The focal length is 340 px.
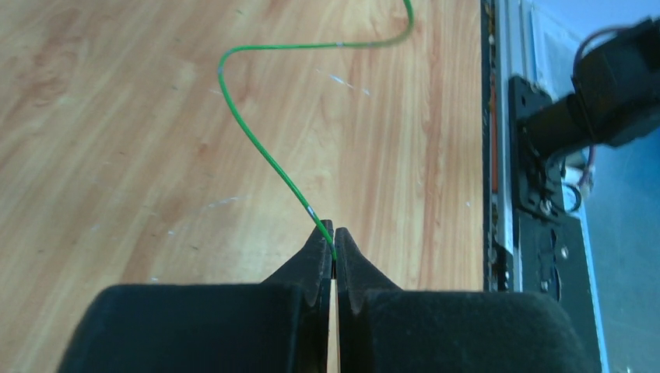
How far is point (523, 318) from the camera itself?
33 mm

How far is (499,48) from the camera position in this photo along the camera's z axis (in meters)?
0.468

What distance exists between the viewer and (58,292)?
0.587 ft

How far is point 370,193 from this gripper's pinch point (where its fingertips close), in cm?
14.1

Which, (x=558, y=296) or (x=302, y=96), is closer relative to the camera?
(x=302, y=96)

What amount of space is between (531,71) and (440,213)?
313mm

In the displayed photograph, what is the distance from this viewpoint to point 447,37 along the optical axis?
0.421m

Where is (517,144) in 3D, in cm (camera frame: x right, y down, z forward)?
(21.0, -5.2, 38.7)

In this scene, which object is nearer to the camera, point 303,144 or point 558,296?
point 303,144

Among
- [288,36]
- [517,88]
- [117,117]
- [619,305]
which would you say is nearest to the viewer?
[117,117]

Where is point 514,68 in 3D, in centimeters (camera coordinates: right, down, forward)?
(24.7, -16.8, 46.0)

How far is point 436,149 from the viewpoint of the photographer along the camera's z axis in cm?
33.9

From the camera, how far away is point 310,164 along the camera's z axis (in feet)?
0.895

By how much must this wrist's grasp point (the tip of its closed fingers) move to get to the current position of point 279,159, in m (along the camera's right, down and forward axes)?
(-0.044, -0.042, 0.113)

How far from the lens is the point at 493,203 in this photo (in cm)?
35.1

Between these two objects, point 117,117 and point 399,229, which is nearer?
point 117,117

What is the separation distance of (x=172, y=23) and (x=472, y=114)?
0.315 metres

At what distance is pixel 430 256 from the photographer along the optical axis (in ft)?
0.946

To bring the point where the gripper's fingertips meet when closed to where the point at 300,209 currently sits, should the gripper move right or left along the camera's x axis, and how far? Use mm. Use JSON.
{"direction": "left", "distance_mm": 26}

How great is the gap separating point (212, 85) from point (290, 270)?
0.216 meters

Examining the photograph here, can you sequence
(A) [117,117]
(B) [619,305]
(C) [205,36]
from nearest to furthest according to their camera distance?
(A) [117,117], (C) [205,36], (B) [619,305]

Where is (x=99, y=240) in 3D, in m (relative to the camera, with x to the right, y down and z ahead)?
(-0.139, 0.030, 0.195)

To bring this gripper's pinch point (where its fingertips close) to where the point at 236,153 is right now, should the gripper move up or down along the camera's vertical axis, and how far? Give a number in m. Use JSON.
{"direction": "up", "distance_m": 0.046}

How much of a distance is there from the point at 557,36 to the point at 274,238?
0.600 m

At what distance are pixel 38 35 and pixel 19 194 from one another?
0.372 feet

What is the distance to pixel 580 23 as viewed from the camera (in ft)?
1.917

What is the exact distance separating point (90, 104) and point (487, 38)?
1.563 ft
